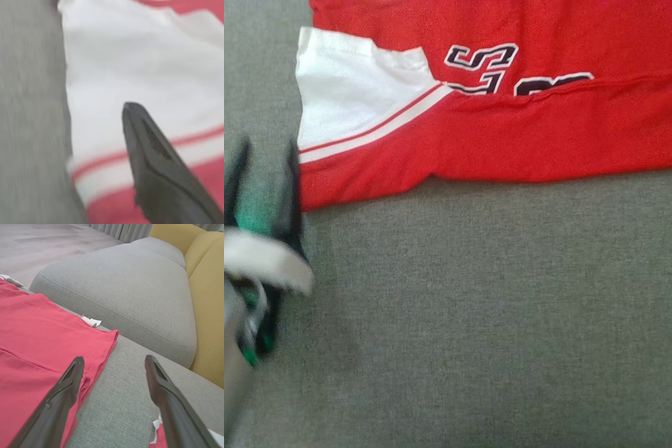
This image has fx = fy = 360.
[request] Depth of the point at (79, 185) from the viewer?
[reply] 13 cm.
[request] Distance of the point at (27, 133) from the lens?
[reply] 14 cm.
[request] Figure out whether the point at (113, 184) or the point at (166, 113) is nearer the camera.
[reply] The point at (113, 184).
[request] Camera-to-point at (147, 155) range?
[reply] 9 cm.
